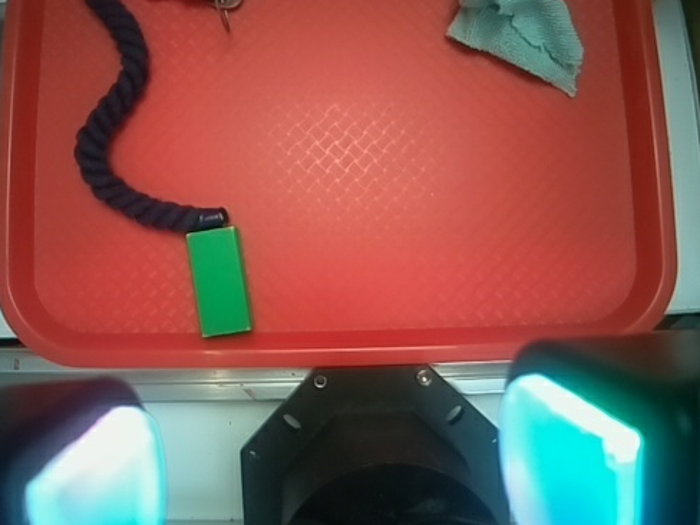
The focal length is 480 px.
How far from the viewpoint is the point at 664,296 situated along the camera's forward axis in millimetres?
280

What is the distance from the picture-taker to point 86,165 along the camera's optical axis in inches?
10.60

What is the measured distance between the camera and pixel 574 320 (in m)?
0.289

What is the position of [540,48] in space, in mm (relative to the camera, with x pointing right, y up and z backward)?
(114, 127, -274)

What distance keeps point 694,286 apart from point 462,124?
0.186 metres

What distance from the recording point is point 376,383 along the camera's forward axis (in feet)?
0.872

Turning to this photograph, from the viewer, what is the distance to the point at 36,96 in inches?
10.84

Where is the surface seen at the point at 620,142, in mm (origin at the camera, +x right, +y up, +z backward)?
(171, 75, -293)

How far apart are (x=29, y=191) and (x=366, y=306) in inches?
8.46

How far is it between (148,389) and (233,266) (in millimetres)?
92

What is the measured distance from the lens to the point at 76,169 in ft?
0.905

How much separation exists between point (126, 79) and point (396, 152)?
0.167 metres

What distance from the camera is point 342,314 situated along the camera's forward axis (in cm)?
28.1

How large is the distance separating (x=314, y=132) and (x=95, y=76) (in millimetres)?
141

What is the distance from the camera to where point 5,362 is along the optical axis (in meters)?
0.277

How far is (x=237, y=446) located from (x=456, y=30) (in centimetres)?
28.3

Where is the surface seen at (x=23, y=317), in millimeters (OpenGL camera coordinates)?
(-189, -33, -262)

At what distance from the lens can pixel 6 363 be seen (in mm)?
277
